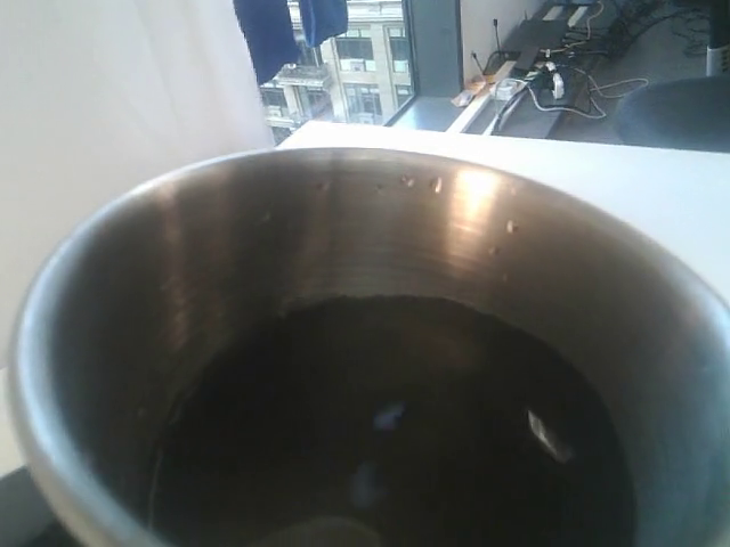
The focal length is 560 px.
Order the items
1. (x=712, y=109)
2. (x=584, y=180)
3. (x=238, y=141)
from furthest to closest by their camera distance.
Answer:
(x=712, y=109) > (x=238, y=141) > (x=584, y=180)

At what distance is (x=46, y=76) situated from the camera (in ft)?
1.500

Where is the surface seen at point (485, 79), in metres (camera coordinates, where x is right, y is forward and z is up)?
(0.442, 2.043, 0.614)

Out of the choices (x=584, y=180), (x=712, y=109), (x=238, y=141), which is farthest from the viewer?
(x=712, y=109)

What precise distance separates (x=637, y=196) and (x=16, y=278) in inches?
21.52

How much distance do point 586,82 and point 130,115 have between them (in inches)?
73.31

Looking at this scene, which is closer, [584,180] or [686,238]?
[686,238]

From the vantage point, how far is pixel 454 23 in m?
1.971

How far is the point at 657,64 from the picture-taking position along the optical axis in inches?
81.62

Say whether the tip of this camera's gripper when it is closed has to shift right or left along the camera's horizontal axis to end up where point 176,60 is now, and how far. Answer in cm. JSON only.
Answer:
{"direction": "left", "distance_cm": 18.7}

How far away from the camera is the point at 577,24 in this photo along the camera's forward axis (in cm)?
232.7

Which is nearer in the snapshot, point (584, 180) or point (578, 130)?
point (584, 180)

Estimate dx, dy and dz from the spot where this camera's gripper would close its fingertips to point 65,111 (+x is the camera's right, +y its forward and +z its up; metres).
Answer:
(-0.252, 0.357, 0.148)

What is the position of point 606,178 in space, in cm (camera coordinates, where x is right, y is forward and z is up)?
(23.8, 55.4, 6.9)

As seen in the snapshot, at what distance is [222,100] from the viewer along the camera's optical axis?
0.625 metres

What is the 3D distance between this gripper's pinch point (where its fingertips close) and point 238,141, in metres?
0.580

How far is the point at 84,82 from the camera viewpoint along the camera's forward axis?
48.7cm

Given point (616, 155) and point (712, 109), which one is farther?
point (712, 109)

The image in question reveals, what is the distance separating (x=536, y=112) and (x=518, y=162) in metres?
1.374

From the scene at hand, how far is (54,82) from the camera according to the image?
18.26 inches

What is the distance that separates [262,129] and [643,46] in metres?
2.071

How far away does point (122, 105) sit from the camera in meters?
0.521

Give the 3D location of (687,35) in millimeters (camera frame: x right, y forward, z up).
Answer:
(1276, 2233, 838)

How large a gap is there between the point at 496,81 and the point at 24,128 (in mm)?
1793

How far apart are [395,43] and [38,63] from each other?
1.850 m

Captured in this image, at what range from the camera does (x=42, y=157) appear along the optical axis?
1.535ft
